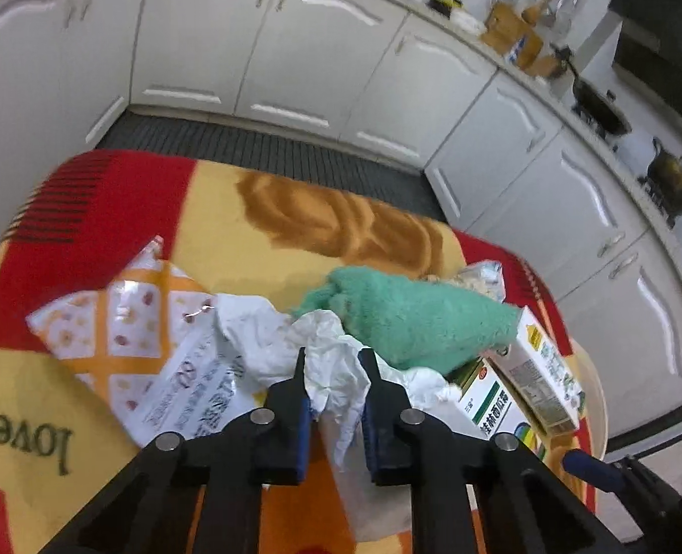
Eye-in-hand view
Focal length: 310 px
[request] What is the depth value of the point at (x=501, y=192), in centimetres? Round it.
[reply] 100
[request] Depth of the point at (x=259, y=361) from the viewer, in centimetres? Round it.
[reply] 12
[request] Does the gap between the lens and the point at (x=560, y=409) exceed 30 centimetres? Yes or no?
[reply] no
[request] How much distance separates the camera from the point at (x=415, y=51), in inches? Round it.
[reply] 36
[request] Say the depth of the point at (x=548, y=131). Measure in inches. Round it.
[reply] 31
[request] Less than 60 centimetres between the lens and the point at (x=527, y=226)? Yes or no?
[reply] no
